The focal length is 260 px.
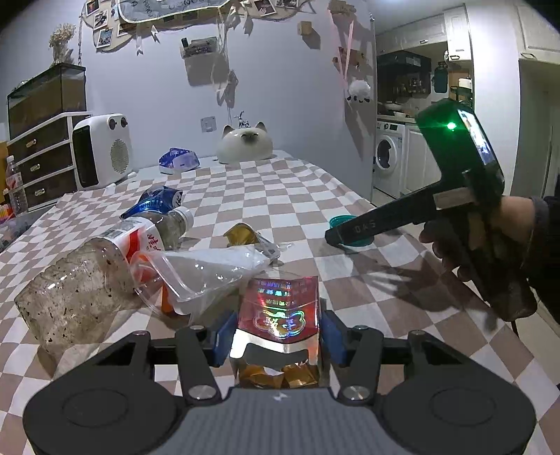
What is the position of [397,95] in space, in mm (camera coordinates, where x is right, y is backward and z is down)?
(1518, -2650, -2072)

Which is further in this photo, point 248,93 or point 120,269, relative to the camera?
point 248,93

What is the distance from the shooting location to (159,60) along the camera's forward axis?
67.9cm

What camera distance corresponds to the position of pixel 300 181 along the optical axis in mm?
514

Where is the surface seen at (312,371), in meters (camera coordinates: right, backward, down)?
(0.017, -0.123, 0.059)

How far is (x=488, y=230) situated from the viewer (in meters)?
0.151

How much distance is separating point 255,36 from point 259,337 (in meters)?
1.016

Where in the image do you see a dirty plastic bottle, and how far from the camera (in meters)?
(98, 277), 0.177 meters

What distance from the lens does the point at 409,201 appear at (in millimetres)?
183

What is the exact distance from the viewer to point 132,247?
209 mm

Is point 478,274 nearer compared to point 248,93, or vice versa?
point 478,274

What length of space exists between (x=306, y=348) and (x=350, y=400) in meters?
0.075

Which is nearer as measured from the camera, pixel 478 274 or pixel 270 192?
pixel 478 274

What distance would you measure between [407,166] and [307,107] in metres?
1.862

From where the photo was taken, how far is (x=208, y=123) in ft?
2.787

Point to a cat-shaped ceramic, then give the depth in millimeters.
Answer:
[245, 144], 716 millimeters

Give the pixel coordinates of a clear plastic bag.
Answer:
(207, 270)

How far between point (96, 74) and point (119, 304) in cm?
103.0

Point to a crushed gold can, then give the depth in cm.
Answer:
(242, 235), 27.2 cm

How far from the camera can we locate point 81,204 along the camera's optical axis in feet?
1.660

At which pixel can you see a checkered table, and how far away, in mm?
(273, 182), 516 mm

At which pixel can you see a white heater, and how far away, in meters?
[102,151], 0.572 meters

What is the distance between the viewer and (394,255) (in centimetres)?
26.4
